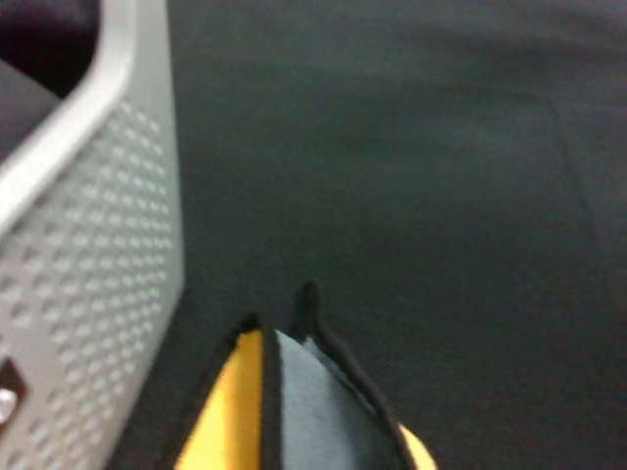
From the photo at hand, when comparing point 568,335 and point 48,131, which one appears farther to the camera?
point 568,335

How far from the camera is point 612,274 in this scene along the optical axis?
13.79 inches

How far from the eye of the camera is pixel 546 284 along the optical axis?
34.1 centimetres

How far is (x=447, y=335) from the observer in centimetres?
31.3

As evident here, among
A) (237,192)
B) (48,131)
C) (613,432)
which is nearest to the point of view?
(48,131)

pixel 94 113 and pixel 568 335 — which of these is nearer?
pixel 94 113

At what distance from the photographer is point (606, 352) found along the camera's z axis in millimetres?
314

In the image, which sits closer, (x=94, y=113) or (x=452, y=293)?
(x=94, y=113)

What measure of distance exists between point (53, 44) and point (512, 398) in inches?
9.81

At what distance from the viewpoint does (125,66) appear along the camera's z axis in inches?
6.29

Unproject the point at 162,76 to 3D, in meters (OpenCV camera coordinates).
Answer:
(-0.045, -0.051, 0.188)

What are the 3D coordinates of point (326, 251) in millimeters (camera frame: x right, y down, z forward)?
(11, 8, 342)

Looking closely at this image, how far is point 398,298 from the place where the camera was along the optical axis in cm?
32.6

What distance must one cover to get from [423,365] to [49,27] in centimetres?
22.3

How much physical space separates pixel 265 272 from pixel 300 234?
0.116 feet

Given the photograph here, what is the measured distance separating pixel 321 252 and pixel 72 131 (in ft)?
0.695

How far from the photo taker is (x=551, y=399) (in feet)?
0.964

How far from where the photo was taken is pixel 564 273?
1.142 feet

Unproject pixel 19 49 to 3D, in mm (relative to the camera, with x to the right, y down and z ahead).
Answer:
(-80, -53, 168)

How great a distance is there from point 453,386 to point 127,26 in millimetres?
221

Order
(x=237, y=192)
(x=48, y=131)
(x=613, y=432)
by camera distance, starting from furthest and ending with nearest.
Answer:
(x=237, y=192)
(x=613, y=432)
(x=48, y=131)

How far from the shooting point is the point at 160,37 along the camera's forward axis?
0.182 metres

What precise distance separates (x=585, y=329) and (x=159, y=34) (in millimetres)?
264
